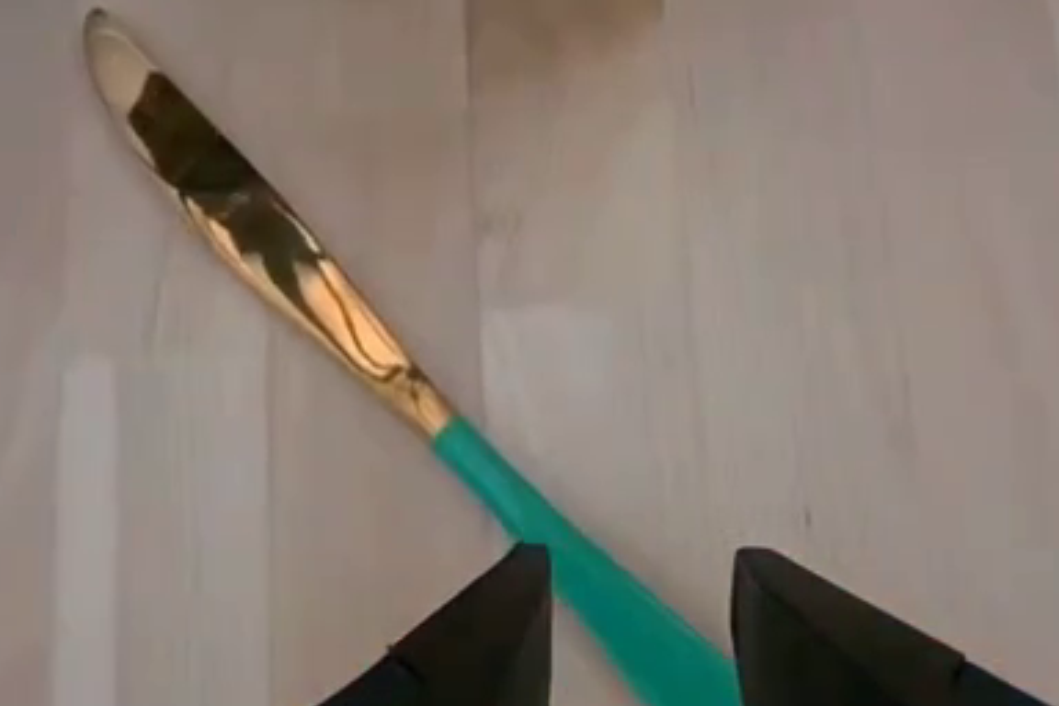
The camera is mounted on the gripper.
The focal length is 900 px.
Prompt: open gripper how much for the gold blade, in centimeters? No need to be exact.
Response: 2 cm

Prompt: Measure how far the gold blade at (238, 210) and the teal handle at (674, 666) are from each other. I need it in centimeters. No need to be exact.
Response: 14 cm

